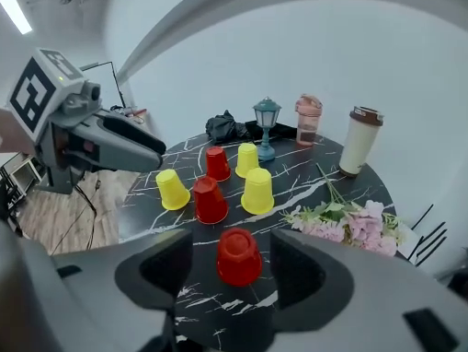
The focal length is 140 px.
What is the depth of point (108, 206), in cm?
124.2
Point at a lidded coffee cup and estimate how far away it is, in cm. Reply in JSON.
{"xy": [359, 142], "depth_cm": 27.9}
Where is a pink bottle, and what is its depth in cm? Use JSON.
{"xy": [309, 121], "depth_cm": 44.9}
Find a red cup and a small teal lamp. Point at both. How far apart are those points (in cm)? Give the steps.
Red cup: at (210, 199), depth ≈ 25.0 cm
Small teal lamp: at (267, 126), depth ≈ 39.1 cm
Difference across the image ≈ 22.6 cm
Depth difference = 39.1 − 25.0 = 14.1 cm
Distance = √(difference across the image² + depth difference²) = √(22.6² + 14.1²) = 26.6 cm
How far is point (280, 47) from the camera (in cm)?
50.4
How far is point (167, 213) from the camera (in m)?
0.300
